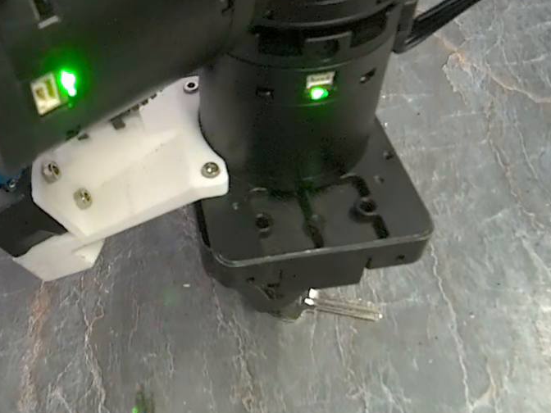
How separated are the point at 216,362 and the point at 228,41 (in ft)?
0.623

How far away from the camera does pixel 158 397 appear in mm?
260

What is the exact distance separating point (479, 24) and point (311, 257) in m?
0.249

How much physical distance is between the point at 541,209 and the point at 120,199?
0.715ft

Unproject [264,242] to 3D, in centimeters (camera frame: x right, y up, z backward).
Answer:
(-0.5, -1.0, -17.1)

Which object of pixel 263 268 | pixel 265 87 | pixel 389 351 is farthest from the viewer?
pixel 389 351

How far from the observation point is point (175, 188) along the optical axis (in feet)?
0.558

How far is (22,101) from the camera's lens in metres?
0.080

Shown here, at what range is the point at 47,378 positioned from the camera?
0.262m

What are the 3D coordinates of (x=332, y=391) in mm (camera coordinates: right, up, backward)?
(21, -76, -264)

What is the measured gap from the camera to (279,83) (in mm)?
146

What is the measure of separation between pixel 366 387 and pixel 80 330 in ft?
0.451

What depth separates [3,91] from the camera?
7.7 cm

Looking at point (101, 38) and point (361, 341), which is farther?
point (361, 341)

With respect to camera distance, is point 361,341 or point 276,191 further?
point 361,341

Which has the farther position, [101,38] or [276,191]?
[276,191]

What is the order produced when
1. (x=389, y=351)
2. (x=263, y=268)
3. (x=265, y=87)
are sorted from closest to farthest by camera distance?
(x=265, y=87) → (x=263, y=268) → (x=389, y=351)

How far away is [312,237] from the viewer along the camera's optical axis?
17.5 centimetres

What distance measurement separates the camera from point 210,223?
17.4 centimetres

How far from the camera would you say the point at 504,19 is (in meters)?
0.369

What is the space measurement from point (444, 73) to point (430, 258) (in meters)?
0.111

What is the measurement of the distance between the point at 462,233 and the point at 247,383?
0.124 m

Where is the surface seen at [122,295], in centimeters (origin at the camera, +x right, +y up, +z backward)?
(-8.1, -4.4, -28.4)
